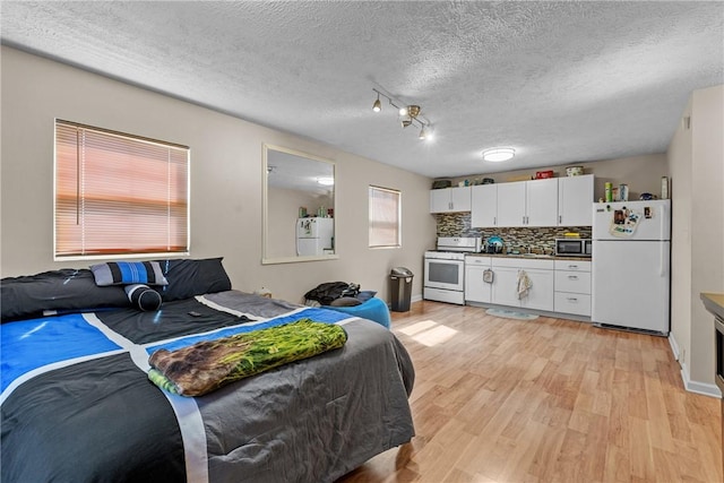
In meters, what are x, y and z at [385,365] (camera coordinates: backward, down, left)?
(-1.75, 0.67, -0.12)

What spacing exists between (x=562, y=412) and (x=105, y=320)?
3032mm

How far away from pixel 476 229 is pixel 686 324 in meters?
3.49

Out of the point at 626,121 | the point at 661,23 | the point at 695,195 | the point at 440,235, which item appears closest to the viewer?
the point at 661,23

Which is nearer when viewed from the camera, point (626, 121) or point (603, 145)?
point (626, 121)

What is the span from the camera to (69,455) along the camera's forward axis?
81cm

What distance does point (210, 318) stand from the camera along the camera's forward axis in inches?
77.8

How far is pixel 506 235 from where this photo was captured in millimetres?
5902

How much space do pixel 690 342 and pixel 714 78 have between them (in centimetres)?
203

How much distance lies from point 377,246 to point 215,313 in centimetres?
341

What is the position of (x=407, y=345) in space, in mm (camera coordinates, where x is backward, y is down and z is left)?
(-3680, 1173, -516)

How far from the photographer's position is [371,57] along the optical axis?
2.19 metres

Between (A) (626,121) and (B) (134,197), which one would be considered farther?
(A) (626,121)

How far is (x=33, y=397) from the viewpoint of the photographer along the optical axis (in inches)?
39.9

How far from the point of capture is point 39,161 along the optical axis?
88.1 inches

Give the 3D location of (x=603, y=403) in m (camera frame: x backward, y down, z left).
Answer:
(-2.42, 1.20, -1.79)

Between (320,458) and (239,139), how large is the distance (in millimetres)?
3011

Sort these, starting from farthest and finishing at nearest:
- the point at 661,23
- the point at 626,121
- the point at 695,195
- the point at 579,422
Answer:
1. the point at 626,121
2. the point at 695,195
3. the point at 579,422
4. the point at 661,23

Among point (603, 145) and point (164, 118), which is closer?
point (164, 118)

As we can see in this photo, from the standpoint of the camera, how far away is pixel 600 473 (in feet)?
5.61

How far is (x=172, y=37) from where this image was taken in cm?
201

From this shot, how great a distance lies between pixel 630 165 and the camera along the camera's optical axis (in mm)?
4773

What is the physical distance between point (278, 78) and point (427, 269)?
177 inches
